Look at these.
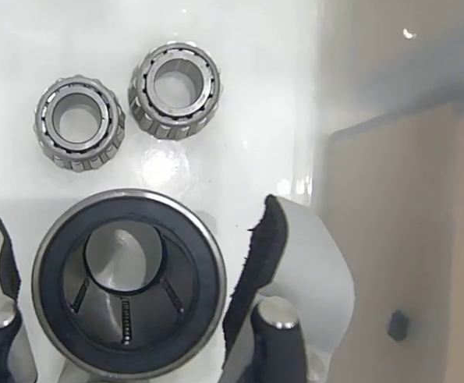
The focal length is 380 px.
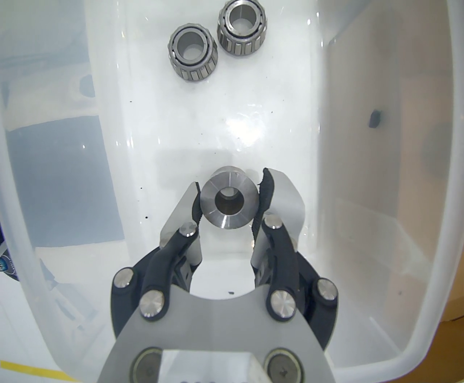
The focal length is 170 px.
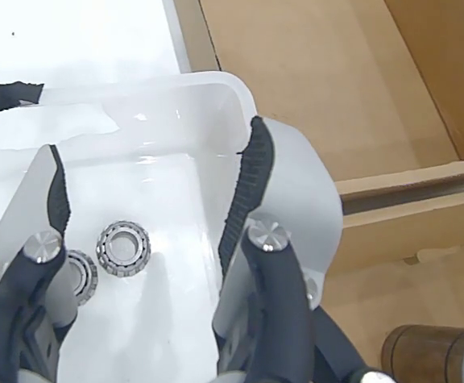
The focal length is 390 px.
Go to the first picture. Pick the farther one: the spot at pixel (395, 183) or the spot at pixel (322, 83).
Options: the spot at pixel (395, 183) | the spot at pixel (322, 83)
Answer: the spot at pixel (322, 83)
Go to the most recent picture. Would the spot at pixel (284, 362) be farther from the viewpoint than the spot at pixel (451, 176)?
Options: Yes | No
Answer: No
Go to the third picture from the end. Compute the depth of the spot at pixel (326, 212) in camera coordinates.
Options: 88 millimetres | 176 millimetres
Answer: 176 millimetres
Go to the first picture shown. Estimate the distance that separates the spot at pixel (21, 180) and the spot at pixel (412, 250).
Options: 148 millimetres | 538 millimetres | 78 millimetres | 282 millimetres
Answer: 148 millimetres
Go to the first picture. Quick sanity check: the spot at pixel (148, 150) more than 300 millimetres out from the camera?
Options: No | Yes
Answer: No
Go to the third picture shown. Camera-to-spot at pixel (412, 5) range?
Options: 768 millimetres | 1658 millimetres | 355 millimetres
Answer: 355 millimetres
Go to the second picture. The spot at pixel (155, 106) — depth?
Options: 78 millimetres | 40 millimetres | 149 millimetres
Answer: 149 millimetres
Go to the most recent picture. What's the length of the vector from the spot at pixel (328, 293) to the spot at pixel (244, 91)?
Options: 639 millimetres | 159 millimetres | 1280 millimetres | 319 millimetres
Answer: 159 millimetres
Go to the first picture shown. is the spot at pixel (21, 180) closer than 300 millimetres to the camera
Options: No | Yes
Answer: Yes
